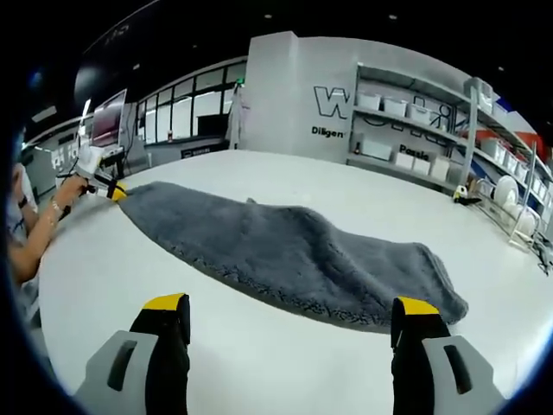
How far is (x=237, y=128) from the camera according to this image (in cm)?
235.8

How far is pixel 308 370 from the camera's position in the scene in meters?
0.11

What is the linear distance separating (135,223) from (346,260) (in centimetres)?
36.8

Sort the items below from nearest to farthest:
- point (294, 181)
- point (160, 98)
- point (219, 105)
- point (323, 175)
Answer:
point (294, 181) < point (323, 175) < point (219, 105) < point (160, 98)

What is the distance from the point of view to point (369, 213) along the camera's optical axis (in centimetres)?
38.8

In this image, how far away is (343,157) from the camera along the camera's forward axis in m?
2.41

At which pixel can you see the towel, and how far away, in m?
[285,251], 0.234 m

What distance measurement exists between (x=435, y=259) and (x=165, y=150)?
2.74 meters

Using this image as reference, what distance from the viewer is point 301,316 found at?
0.16 m

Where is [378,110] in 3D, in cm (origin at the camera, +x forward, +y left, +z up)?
(165.0, -104.6, 121.0)

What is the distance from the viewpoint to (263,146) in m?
2.68

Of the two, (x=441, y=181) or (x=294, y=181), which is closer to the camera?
(x=294, y=181)

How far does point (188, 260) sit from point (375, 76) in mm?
2579

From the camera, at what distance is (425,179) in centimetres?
164.2

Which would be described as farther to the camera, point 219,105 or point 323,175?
point 219,105

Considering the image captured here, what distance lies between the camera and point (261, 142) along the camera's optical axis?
265.9cm

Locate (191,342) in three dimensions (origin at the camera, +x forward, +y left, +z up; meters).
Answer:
(0.115, 0.083, -0.111)

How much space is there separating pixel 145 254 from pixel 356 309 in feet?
0.92
